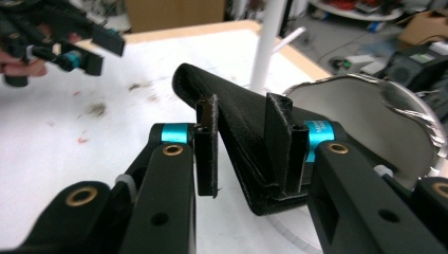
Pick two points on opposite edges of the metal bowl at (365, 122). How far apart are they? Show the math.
Real size ~ 11.1 cm
Opposite edges: (326, 79), (435, 159)
Apparent size = sqrt((435 - 326)**2 + (159 - 79)**2) = 135 px
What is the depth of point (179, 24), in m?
1.814
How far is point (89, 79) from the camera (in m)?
0.352
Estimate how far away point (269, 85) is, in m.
0.376
